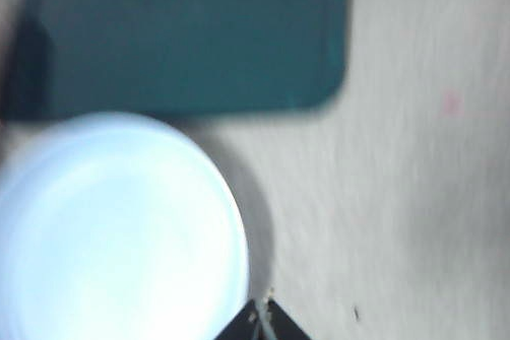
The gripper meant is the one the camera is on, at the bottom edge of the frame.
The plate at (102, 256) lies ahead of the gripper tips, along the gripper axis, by seven inches.
